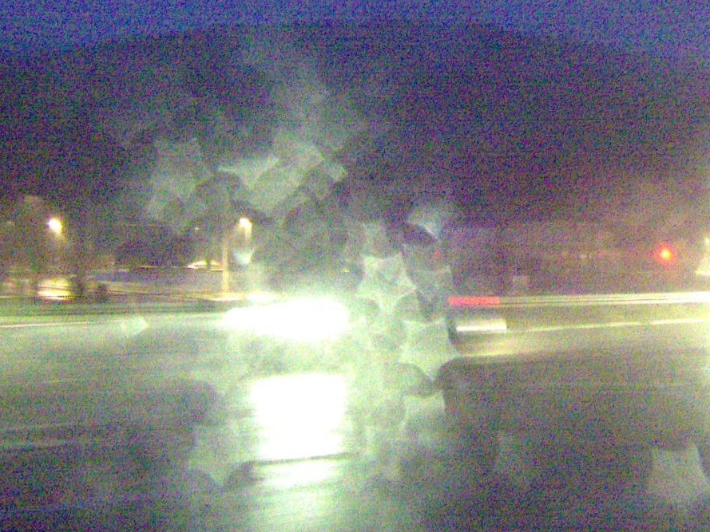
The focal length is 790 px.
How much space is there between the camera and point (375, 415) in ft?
26.1

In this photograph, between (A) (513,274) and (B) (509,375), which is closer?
(B) (509,375)

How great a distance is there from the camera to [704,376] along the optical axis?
10.8 m

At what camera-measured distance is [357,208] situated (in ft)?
155

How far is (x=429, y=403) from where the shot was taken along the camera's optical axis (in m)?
8.42

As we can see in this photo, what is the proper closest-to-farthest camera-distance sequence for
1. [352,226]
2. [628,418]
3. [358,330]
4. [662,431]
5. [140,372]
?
1. [662,431]
2. [628,418]
3. [140,372]
4. [358,330]
5. [352,226]

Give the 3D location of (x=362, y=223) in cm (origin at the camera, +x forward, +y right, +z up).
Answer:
(4723, 48, 243)

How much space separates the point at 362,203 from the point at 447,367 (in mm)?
36012

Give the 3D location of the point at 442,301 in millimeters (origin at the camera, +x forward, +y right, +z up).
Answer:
(13156, 1466, -570)

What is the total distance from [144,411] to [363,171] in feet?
130

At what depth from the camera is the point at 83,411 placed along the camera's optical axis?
781 centimetres

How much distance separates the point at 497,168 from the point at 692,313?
1849cm

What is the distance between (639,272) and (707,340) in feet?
52.9

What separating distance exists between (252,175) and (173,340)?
6157cm

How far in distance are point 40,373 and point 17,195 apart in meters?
44.6

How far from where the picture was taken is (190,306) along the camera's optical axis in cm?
1520

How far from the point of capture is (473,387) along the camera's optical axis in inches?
377

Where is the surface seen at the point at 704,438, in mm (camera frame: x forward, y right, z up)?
(7062, 3173, -1500)

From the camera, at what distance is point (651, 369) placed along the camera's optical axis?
11.1 m

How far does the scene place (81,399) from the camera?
8379mm

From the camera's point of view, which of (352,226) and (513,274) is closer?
(513,274)

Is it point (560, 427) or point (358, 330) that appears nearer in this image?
point (560, 427)

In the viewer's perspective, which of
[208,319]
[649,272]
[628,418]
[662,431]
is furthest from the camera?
[649,272]
